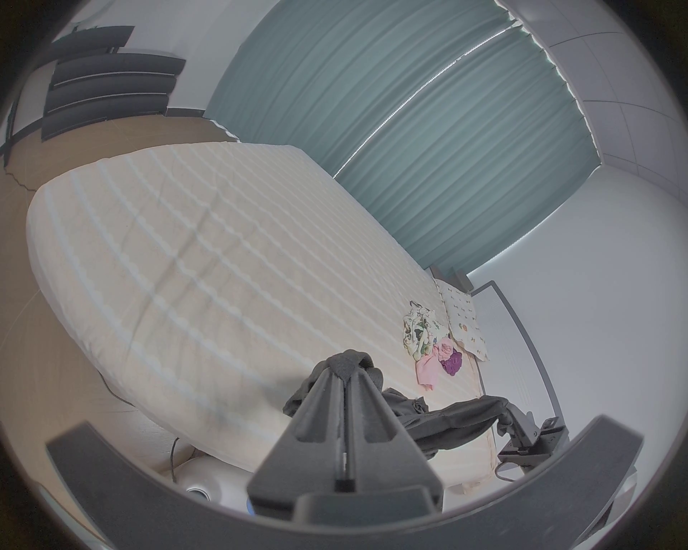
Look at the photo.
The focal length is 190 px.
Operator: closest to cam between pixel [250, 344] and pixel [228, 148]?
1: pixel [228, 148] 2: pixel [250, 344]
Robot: 2
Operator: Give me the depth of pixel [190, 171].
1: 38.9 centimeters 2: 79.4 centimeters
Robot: 1
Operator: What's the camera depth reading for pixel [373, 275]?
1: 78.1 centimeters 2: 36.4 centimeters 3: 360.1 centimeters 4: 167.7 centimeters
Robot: 1
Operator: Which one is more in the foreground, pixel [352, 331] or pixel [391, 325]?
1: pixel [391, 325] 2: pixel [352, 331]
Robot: 2
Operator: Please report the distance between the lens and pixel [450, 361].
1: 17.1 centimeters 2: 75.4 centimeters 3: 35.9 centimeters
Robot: 2
